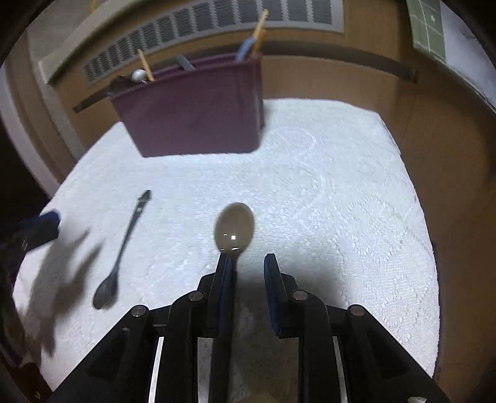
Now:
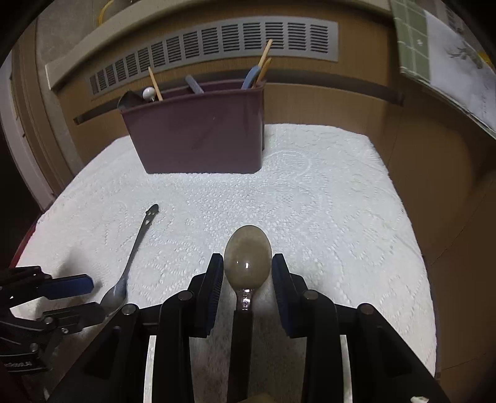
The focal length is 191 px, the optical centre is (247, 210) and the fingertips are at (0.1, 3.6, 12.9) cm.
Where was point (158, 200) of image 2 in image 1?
[151, 186]
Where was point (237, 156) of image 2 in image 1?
[233, 134]
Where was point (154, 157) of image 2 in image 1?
[148, 140]
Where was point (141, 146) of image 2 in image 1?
[134, 130]
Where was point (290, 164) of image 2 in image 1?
[291, 142]
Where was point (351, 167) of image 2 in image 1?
[359, 147]
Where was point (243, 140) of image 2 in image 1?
[238, 118]
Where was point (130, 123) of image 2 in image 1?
[121, 108]
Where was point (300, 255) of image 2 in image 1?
[296, 248]
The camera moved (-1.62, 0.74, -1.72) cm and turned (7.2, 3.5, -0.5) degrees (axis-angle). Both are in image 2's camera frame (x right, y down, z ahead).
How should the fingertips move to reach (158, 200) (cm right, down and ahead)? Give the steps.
In image 1: (151, 186)
Lens distortion: too large to triangulate
Depth by eye ≈ 21.3 cm
Right of the camera ≈ -10.7 cm
Down from the camera ≈ -1.2 cm
Offset = (right, down, depth) - fingertips = (-10.7, -1.2, 21.3) - (0.1, 3.6, 12.9) = (-10.8, -4.8, 8.4) cm
Between the fingers? no
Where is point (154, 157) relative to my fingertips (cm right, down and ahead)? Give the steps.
In image 1: (148, 140)
Lens distortion: too large to triangulate
Depth by eye ≈ 23.6 cm
Right of the camera ≈ -12.8 cm
Down from the camera ≈ -7.3 cm
Offset = (right, down, depth) - fingertips = (-12.8, -7.3, 23.6) - (0.1, 3.6, 12.9) = (-12.9, -10.9, 10.7) cm
Between the fingers? no
